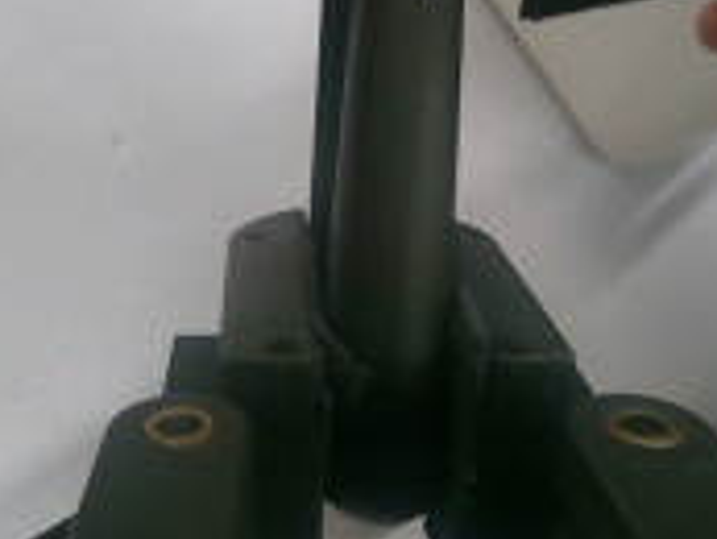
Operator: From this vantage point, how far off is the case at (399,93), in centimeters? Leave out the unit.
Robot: 9.4
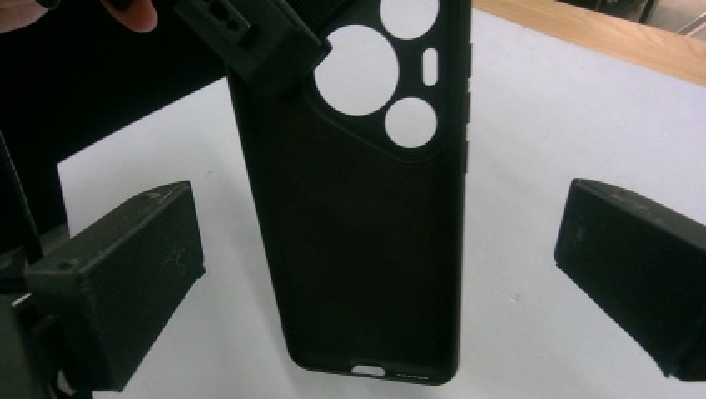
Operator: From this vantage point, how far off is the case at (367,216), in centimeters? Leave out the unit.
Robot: 13.6
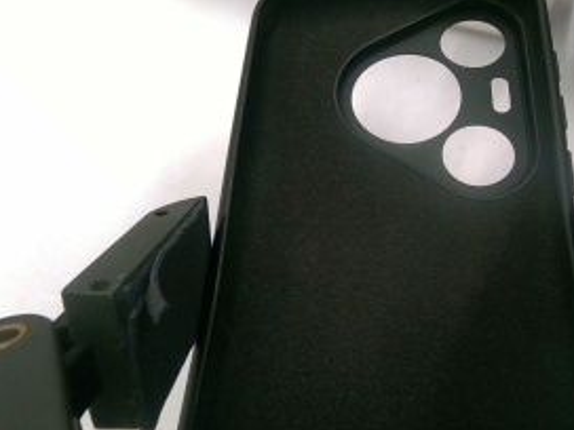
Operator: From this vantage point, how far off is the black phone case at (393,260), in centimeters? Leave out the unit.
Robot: 9.0
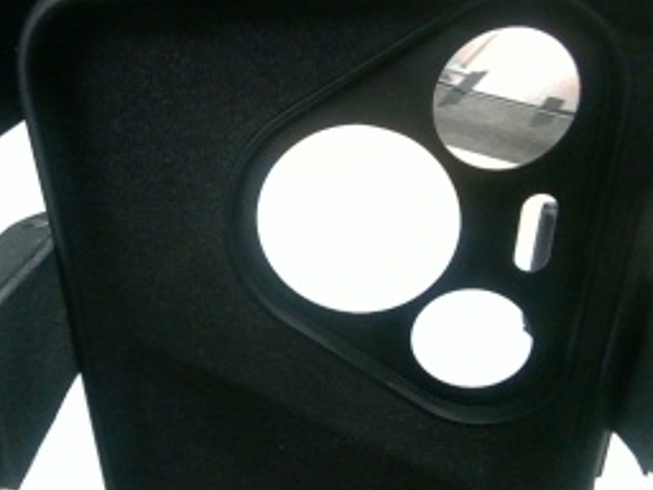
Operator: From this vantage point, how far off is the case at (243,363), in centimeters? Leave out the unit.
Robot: 8.7
